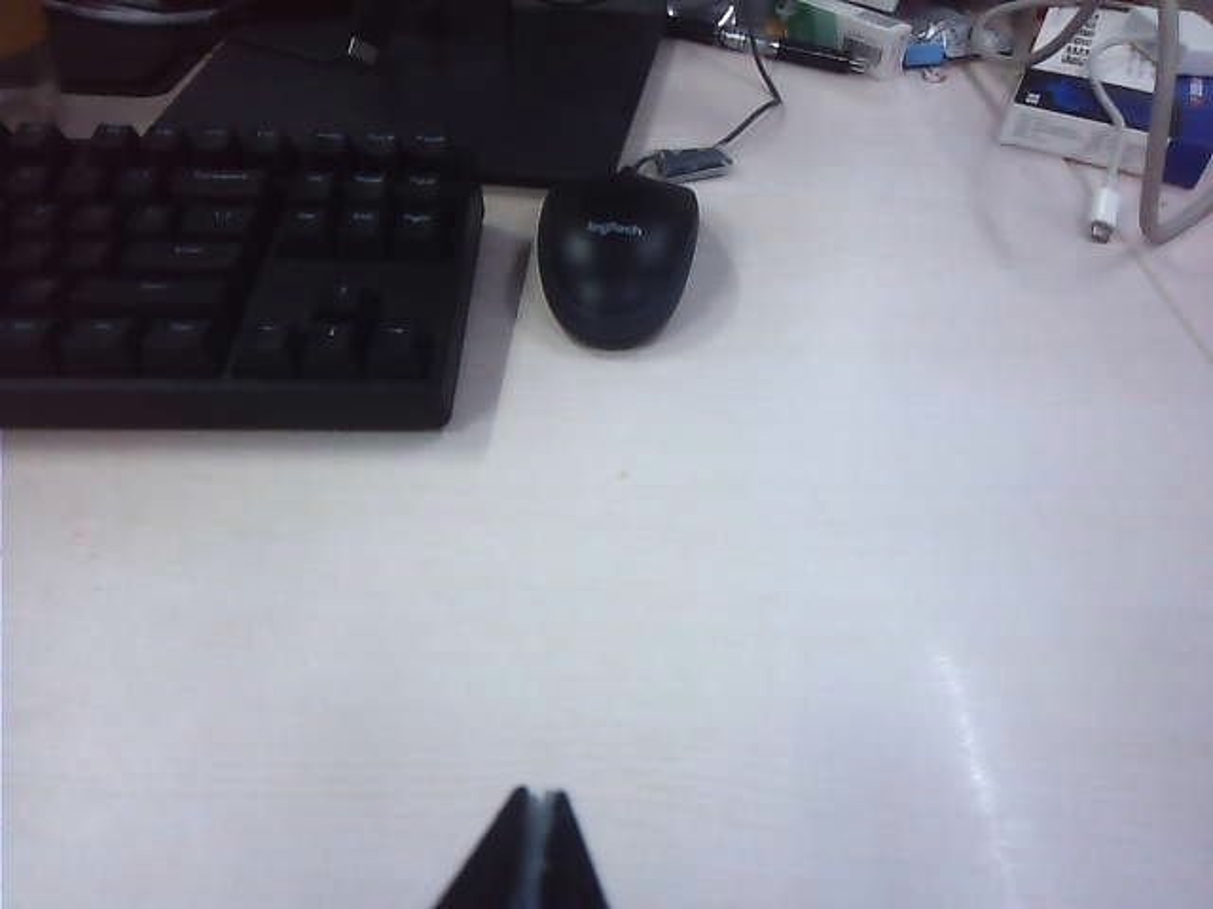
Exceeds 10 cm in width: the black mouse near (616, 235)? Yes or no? No.
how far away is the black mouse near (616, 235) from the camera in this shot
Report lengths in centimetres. 31.5
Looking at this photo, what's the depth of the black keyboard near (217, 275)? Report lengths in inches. 11.2
